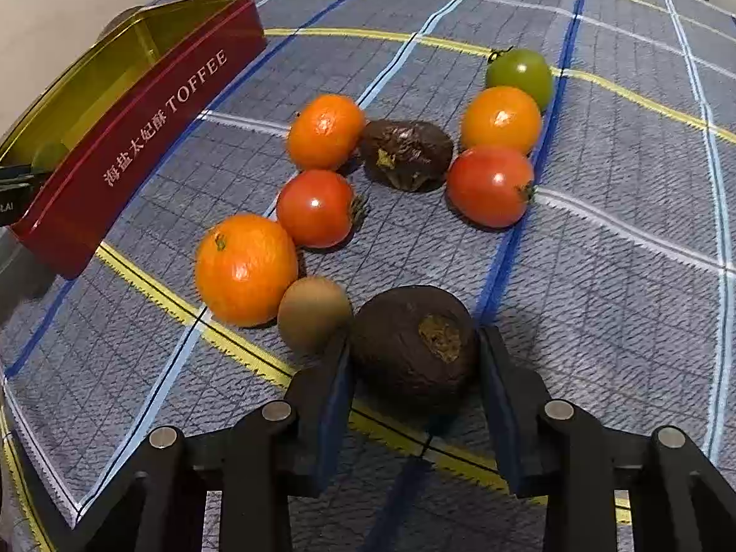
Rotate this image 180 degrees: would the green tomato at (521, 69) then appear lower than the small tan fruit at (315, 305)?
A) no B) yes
B) yes

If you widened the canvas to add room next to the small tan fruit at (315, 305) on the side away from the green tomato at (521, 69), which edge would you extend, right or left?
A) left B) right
A) left

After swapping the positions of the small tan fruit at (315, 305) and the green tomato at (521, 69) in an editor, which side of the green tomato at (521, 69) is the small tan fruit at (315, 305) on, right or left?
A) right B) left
A) right

